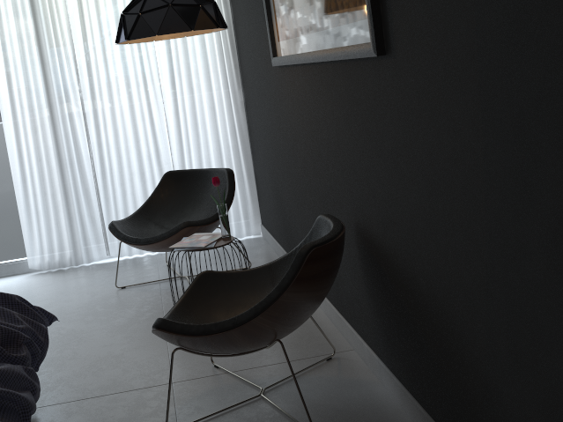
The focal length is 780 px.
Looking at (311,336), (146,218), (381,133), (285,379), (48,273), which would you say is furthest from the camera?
(48,273)

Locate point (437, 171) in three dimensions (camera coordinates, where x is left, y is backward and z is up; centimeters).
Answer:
(-45, -227, 12)

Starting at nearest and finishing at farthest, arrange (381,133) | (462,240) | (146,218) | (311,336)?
(462,240)
(381,133)
(311,336)
(146,218)

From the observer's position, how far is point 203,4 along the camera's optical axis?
12.8 ft

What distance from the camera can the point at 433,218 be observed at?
237 centimetres

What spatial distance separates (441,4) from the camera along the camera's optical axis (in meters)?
2.03

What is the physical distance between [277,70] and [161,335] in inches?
78.6

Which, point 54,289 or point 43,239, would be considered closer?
point 54,289

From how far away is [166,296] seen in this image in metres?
4.91

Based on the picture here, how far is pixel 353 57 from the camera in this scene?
2.79m

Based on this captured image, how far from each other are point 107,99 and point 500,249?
4.45 meters

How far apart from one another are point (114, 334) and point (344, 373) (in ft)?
4.88

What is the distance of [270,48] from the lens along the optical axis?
14.3ft

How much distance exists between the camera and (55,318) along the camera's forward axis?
3293mm

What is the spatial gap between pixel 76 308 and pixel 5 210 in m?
1.51

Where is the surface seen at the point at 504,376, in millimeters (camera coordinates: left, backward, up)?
(-570, -2065, -424)

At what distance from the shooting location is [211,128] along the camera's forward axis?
19.9 feet

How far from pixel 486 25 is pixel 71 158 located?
456 cm

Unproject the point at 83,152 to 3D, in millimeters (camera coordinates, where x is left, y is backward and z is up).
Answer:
(1526, -5898, 447)

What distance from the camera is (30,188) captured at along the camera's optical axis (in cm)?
587

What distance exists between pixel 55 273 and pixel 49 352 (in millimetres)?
1838

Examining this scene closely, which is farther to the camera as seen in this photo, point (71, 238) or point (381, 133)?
point (71, 238)

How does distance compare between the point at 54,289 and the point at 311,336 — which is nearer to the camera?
the point at 311,336
